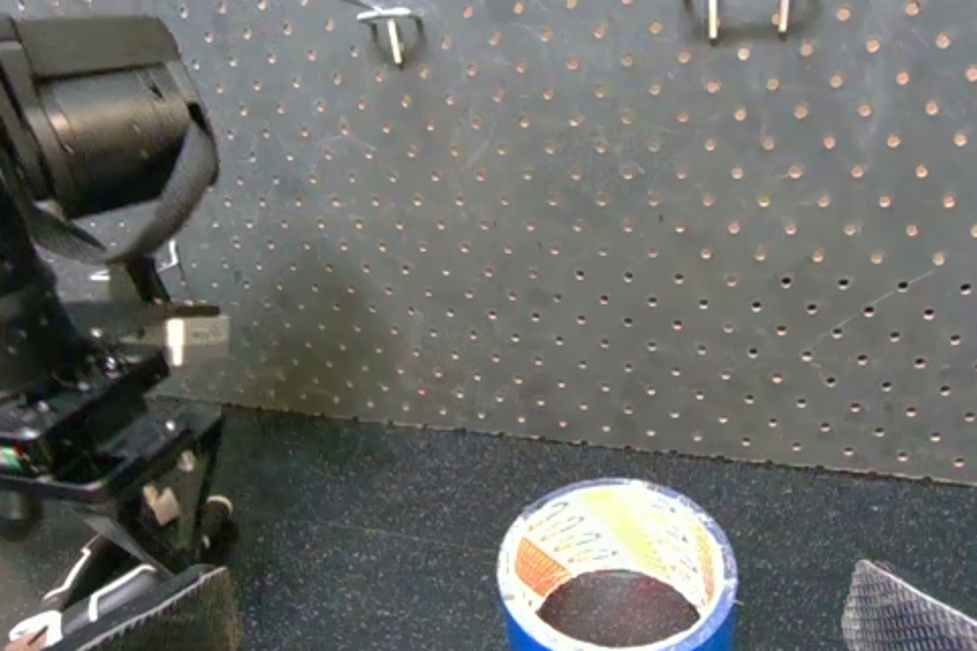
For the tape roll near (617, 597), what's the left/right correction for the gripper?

0.031 meters to the right

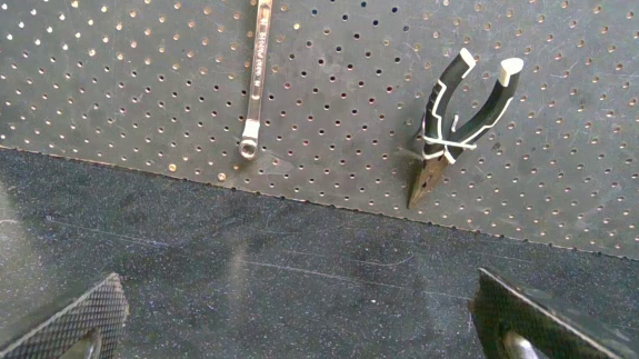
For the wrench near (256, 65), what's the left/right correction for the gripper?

0.044 meters to the left

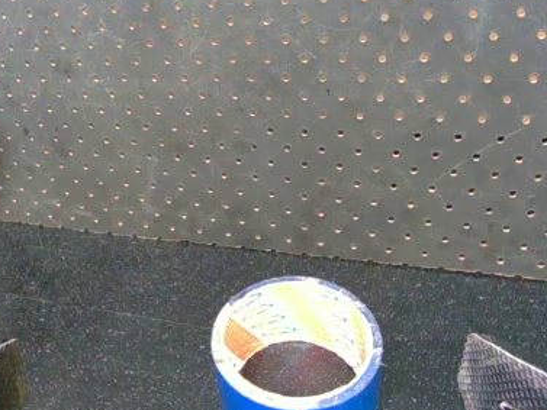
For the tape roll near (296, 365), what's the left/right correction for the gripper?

0.030 meters to the right

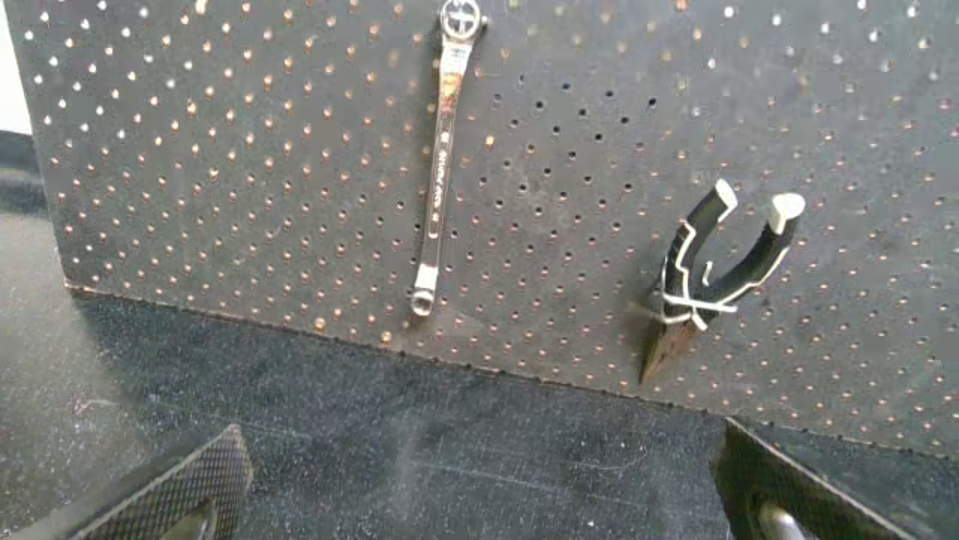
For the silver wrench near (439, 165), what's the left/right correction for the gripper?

0.032 meters to the left

